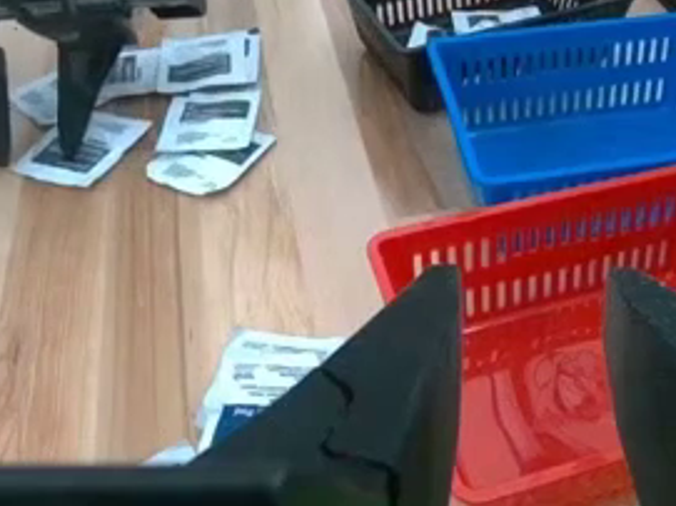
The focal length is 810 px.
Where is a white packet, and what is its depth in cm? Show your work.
Location: (210, 123)
Edge pixels: (165, 119), (255, 119)
Apparent size = 255 - 165 = 90 px
Real size ≈ 4.9 cm
Depth = focal length * real size / apparent size = 810 * 4.9 / 90 = 44.1 cm
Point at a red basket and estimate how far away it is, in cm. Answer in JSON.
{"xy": [664, 223], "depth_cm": 34.9}
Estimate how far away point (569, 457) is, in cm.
29.9
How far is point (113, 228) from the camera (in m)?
0.387
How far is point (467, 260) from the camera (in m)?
0.323
